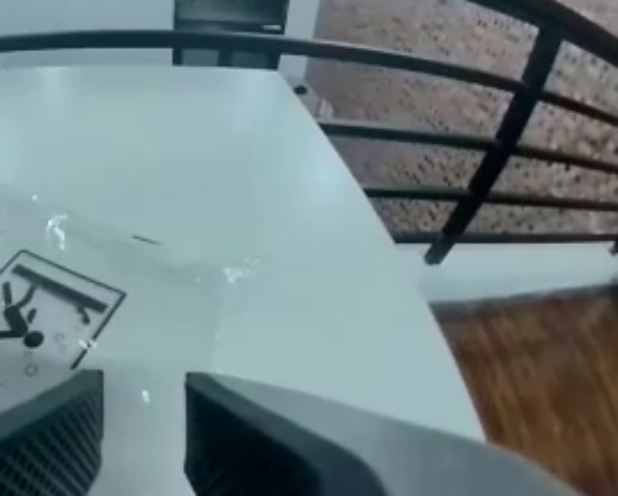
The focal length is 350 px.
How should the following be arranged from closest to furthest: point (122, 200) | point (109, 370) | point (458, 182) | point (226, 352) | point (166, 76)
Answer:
1. point (109, 370)
2. point (226, 352)
3. point (122, 200)
4. point (166, 76)
5. point (458, 182)

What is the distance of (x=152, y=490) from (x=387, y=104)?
4.61 metres

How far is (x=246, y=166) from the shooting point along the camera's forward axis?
11.19 inches

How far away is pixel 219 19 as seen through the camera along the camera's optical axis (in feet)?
16.63

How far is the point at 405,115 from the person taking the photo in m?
3.96

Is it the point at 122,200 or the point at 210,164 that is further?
the point at 210,164

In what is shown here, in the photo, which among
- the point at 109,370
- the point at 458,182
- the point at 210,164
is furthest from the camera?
the point at 458,182

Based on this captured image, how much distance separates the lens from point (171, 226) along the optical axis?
8.42 inches

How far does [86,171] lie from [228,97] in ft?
0.68

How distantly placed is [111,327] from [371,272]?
16.0cm

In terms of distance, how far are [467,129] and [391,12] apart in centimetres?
183.7

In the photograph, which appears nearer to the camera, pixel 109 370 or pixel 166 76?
pixel 109 370

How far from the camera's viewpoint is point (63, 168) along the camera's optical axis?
8.59 inches

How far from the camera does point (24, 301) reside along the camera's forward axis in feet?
0.45

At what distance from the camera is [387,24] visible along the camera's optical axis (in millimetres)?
4015

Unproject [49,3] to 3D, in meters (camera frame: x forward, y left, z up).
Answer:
(3.506, 3.621, 3.868)

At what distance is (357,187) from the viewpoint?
30.5 cm

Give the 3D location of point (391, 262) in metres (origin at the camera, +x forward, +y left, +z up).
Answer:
(0.250, -0.055, -0.010)

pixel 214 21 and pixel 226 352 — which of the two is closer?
pixel 226 352

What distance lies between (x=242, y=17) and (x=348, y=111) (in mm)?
2460

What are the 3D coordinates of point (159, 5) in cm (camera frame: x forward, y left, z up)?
(442.3, 204.1, 390.0)

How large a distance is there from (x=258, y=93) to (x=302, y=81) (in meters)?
6.24

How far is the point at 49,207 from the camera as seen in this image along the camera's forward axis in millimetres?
187
